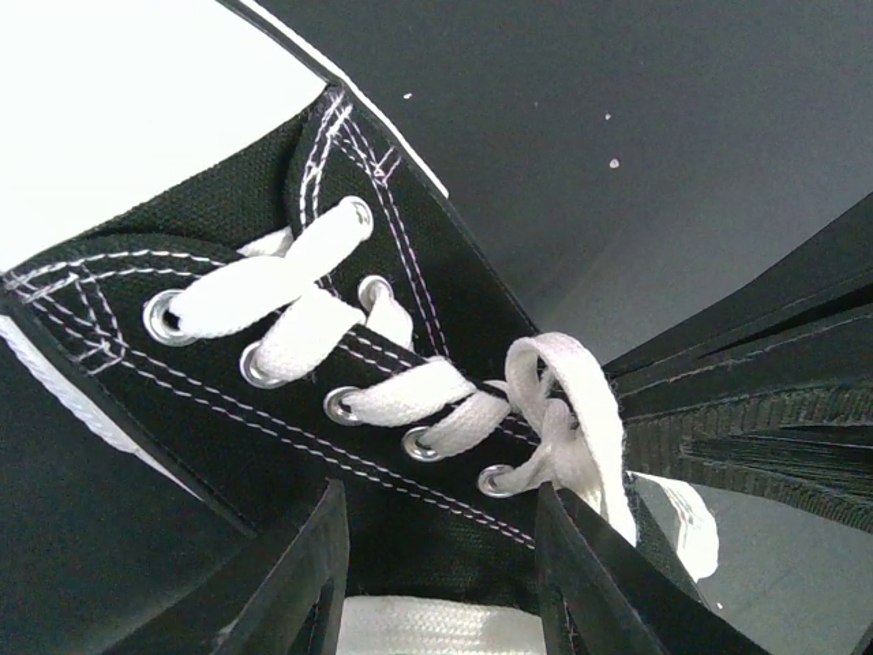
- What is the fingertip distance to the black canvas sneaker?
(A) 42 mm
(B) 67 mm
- A
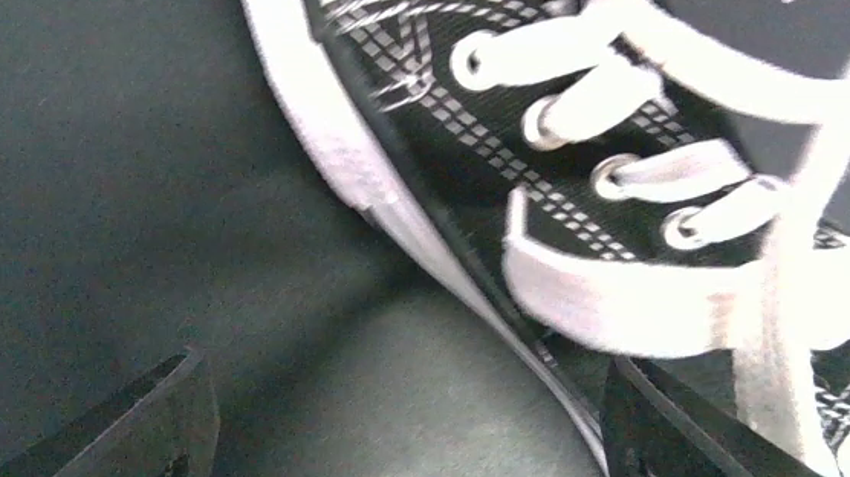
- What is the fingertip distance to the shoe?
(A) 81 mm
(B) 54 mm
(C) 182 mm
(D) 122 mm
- B
